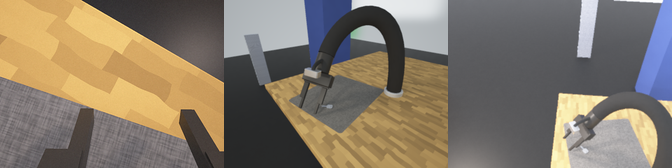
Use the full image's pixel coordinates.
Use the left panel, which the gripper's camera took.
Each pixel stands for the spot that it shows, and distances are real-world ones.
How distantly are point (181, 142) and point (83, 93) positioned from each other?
8.7cm

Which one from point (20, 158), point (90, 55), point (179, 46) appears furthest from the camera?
point (179, 46)

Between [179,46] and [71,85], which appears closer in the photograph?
[71,85]

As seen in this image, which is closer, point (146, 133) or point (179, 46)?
point (146, 133)

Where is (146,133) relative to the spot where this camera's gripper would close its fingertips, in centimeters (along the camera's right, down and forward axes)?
(1.0, 1.7, 1.6)

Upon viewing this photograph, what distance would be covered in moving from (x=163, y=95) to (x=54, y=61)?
9.3 cm

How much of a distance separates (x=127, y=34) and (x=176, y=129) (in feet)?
0.291

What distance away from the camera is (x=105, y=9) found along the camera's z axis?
39.09 inches

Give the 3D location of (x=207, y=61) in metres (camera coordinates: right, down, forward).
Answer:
(0.437, -0.101, 1.004)

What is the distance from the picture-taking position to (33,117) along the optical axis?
0.166 metres

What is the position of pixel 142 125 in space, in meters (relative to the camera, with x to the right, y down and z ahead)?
(0.024, 0.033, 0.174)

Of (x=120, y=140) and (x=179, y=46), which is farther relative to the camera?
(x=179, y=46)

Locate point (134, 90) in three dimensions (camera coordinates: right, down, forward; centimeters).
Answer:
(1.9, 0.6, 17.9)

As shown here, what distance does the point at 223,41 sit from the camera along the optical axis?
1.033 meters

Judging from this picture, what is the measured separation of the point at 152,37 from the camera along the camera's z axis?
99.4 cm

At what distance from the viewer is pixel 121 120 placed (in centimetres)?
17.3

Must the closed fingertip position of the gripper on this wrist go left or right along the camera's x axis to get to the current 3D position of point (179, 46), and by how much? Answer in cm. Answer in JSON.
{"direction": "right", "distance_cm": 28.8}

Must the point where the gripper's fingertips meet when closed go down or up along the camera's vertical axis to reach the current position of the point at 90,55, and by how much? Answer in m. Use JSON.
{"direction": "up", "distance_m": 0.045}

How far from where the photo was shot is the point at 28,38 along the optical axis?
177 mm

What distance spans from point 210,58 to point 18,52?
3.253 ft

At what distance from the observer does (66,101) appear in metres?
0.171

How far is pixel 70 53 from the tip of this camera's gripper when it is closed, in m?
0.073

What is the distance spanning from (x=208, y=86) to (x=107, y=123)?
92 mm

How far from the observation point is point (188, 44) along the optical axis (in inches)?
39.73

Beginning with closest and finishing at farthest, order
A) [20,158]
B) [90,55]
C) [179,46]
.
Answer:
[20,158]
[90,55]
[179,46]

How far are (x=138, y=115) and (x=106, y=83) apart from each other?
37 millimetres

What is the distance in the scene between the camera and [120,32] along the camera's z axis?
7.38 inches
